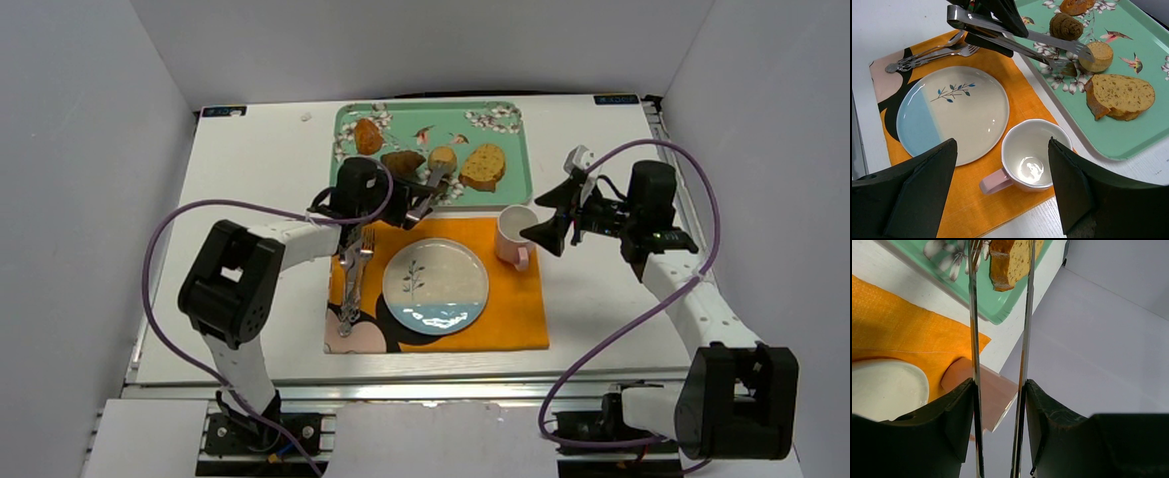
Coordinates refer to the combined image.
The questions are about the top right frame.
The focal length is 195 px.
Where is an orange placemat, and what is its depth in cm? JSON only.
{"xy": [1025, 99], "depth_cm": 37.3}
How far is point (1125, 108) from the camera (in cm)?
33.7
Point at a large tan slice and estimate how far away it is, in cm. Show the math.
Pixel: (1122, 94)
Opposite edges: (1086, 97), (1154, 97)
Size in the image = 1154 − 1086 = 68 px
Real size ≈ 11.7 cm
Depth = focal length × real size ÷ size in the image = 195 × 11.7 ÷ 68 = 33.6 cm
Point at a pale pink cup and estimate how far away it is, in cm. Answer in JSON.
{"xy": [1033, 154], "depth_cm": 31.0}
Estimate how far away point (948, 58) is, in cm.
42.9
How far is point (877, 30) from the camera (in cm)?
48.2
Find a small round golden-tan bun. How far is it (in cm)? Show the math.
Pixel: (1100, 55)
Opposite edges: (1087, 71), (1106, 43)
Size in the image = √((1106 − 1087)² + (71 − 43)²) = 34 px
Real size ≈ 6.9 cm
Depth = focal length × real size ÷ size in the image = 195 × 6.9 ÷ 34 = 39.6 cm
